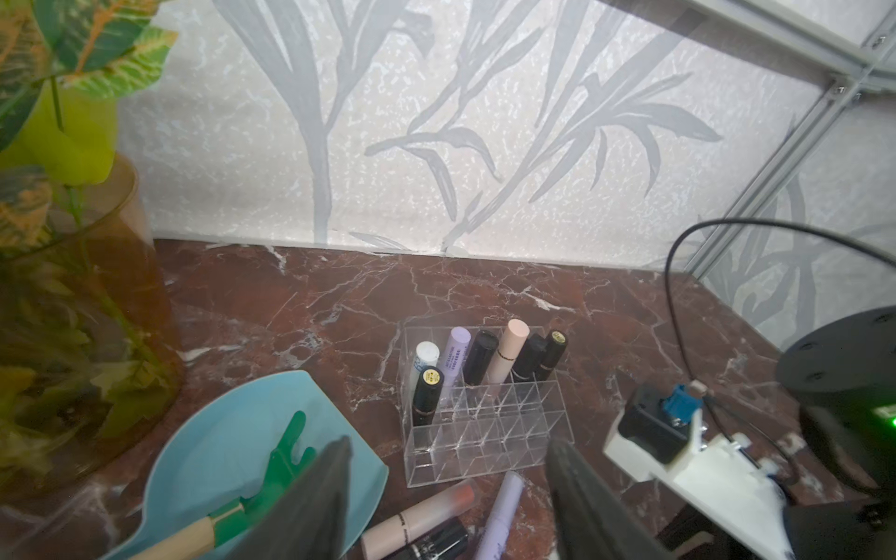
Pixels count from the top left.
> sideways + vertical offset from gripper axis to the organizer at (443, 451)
Go 2 mm to the left and 168 mm down.
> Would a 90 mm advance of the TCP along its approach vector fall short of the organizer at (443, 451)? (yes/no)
Yes
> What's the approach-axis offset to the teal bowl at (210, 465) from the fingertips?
Roughly 86 mm ahead of the tips.
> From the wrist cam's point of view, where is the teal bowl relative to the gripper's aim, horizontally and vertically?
174 mm to the left and 131 mm down.
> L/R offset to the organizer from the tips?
Something like 2 mm to the left.
